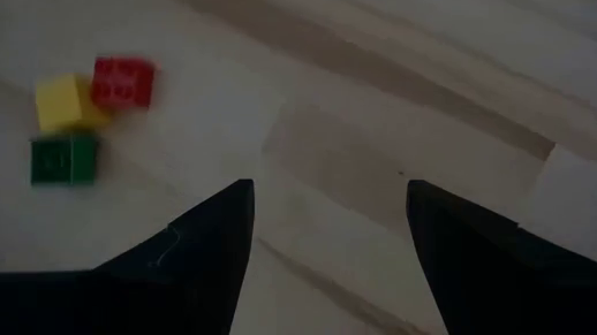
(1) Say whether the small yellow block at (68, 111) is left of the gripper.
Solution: Yes
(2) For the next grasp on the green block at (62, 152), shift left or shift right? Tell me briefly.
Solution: Left.
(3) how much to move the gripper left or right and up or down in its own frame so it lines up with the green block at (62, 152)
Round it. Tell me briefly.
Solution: Shift 0.17 m to the left and 0.04 m down.
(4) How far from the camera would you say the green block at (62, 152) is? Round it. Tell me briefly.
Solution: Close to 0.24 m.
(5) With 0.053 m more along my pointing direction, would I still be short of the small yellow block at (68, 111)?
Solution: Yes
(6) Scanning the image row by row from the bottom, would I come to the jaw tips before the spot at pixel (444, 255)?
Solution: No.
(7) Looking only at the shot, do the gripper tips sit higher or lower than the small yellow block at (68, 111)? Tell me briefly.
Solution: In the shot, the gripper tips appear lower than the small yellow block at (68, 111).
